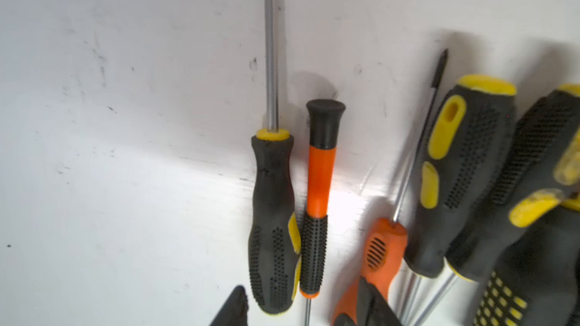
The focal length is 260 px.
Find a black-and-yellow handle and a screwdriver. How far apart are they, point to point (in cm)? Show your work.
Black-and-yellow handle: pixel (465, 149), depth ≈ 9.0 cm
Screwdriver: pixel (325, 109), depth ≈ 10.0 cm
Gap across the image ≈ 4.9 cm
Depth gap = 10.0 - 9.0 = 1.0 cm
Distance = sqrt(gap across the image^2 + depth gap^2) = sqrt(4.9^2 + 1.0^2) = 5.0 cm
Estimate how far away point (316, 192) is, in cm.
11.5
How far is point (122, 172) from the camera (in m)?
0.13
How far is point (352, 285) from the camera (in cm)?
12.7
